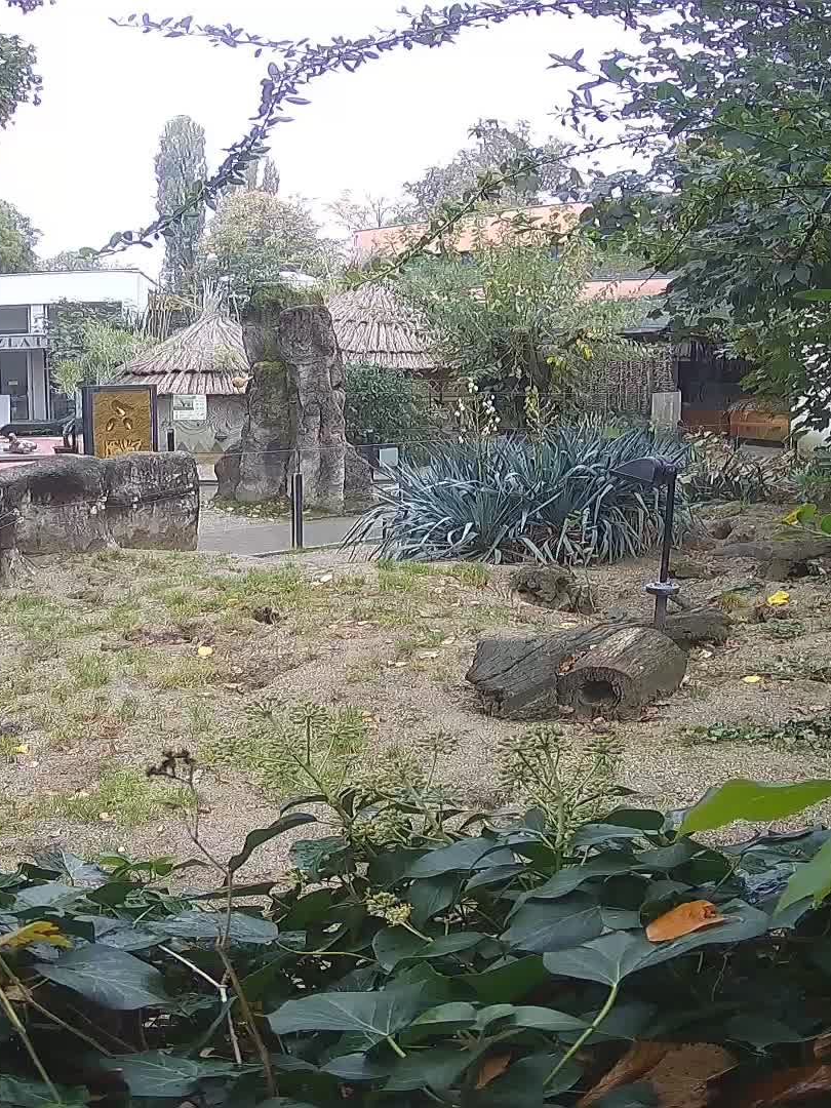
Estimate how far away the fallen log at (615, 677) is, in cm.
415.6
